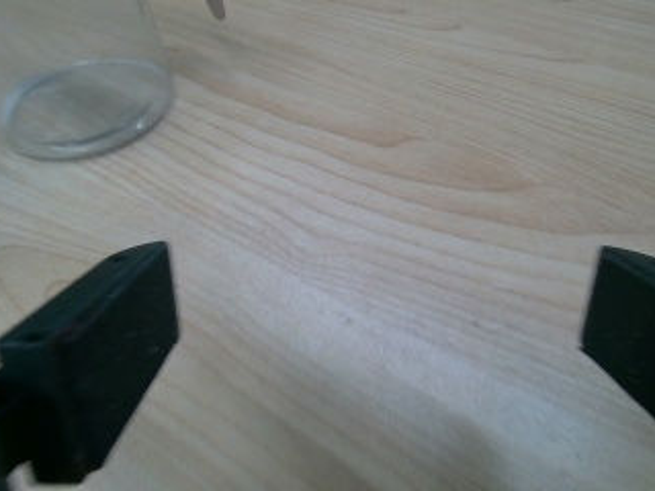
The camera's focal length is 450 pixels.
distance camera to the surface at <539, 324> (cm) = 13.8
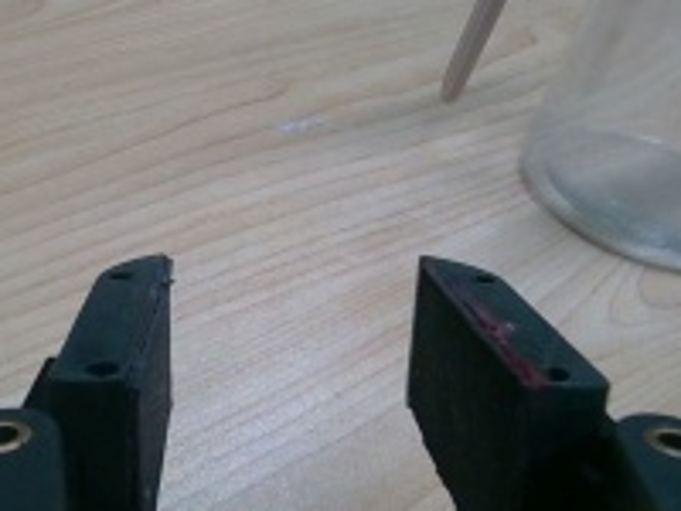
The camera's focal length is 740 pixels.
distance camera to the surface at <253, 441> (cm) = 15.5
